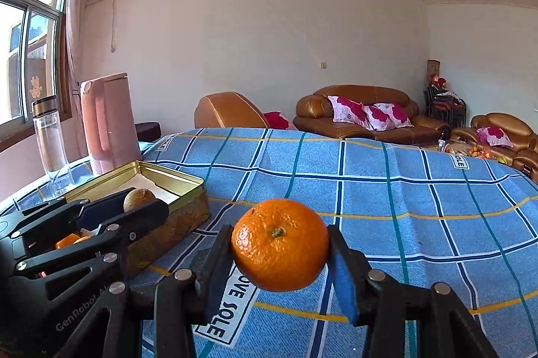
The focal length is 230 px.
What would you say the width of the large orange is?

About 0.043 m

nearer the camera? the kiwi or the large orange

The large orange

